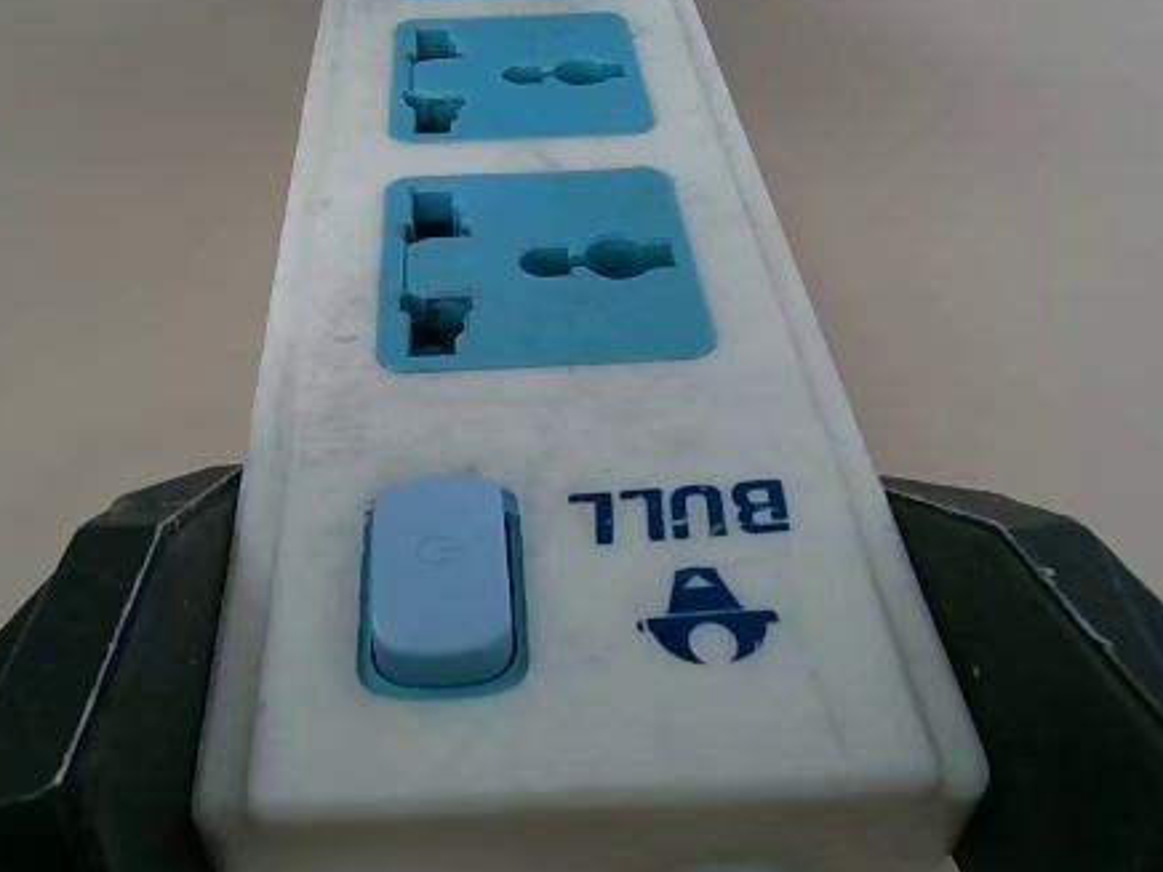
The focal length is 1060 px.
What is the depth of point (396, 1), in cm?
15.2
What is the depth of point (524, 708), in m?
0.07
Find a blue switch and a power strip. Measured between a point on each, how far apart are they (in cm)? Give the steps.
Blue switch: pixel (444, 601), depth ≈ 7.6 cm
Power strip: pixel (585, 676), depth ≈ 7.4 cm
Offset in the image plane ≈ 1.1 cm
Depth offset = 7.6 − 7.4 = 0.2 cm
Straight-line distance = √(offset in the image plane² + depth offset²) = √(1.1² + 0.2²) = 1.1 cm
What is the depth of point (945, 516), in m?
0.08
